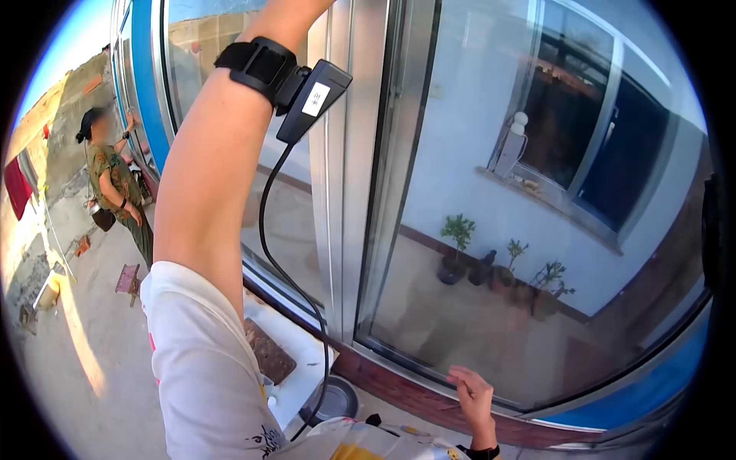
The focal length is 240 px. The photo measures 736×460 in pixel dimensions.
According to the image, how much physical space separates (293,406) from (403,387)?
1.289 feet

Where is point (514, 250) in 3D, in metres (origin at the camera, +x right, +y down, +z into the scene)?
(1.070, 0.129, 1.394)

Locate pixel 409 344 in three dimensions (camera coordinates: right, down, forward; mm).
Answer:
(284, 648, 1245)

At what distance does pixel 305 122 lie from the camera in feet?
0.512

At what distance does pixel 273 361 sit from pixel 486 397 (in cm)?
58.0

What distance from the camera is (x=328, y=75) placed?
14.1cm

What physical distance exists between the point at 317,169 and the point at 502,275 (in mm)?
1658

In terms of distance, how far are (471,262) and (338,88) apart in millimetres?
1734

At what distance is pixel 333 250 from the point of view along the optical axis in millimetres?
404

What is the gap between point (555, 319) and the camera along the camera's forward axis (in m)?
1.385

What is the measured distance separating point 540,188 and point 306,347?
1587mm

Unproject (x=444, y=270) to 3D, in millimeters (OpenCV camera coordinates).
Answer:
(612, 280, 1641)

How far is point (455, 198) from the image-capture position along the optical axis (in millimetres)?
1795

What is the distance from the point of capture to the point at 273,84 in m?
0.125

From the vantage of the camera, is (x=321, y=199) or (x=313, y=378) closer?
(x=321, y=199)

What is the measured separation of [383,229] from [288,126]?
0.761 feet

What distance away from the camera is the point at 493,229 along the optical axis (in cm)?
147.9

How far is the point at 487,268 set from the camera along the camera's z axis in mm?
1526

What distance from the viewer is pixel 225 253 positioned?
14.9 centimetres
